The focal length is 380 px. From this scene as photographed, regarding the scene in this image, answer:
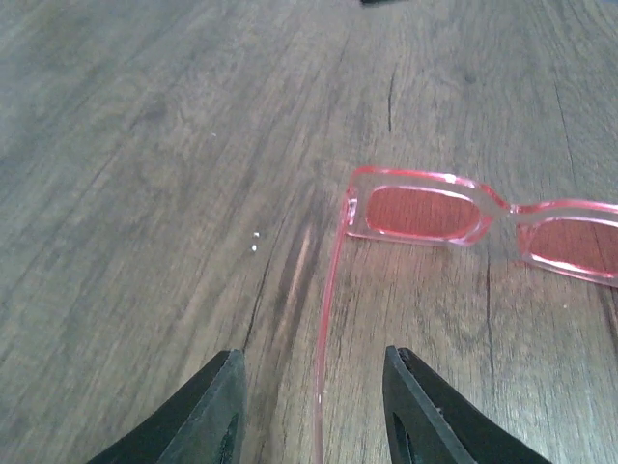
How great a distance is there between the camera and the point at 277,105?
25.3 cm

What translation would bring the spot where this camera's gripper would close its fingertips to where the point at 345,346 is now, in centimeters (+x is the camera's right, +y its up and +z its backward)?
(1.3, -1.3, -6.6)

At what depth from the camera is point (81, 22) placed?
0.310m

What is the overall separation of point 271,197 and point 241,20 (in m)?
0.199

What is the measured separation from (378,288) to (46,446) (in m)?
0.144

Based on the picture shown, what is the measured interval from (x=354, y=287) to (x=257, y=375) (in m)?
0.058

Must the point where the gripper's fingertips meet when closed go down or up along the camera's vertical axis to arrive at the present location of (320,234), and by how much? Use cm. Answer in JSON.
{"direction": "up", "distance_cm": 3.5}

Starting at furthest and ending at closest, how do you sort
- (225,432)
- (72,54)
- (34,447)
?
1. (72,54)
2. (34,447)
3. (225,432)

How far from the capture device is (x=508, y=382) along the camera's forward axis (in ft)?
0.505

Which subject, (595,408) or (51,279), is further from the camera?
(51,279)

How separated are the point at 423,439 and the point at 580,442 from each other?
0.120m

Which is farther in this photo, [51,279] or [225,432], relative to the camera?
[51,279]

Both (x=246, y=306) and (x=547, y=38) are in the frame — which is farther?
(x=547, y=38)

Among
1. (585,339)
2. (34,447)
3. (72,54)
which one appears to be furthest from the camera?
(72,54)

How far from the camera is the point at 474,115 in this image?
254 millimetres

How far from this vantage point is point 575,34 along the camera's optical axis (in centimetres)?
32.1

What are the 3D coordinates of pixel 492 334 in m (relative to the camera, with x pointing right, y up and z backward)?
(0.079, -0.044, -0.166)

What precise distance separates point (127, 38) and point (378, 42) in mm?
200

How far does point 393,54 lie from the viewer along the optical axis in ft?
0.963

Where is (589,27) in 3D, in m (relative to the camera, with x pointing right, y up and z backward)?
(0.243, 0.182, -0.329)

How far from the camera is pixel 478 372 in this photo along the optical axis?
0.156 m

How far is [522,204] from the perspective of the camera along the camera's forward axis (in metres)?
0.210

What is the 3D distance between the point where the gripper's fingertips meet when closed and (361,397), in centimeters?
6.4

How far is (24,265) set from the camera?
0.179 meters

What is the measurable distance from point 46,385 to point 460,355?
0.169 meters

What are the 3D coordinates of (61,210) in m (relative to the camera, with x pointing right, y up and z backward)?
(-0.133, 0.013, -0.199)

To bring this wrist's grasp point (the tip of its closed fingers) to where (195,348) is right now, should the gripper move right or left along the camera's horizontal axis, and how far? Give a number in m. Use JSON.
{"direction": "left", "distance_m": 0.050}
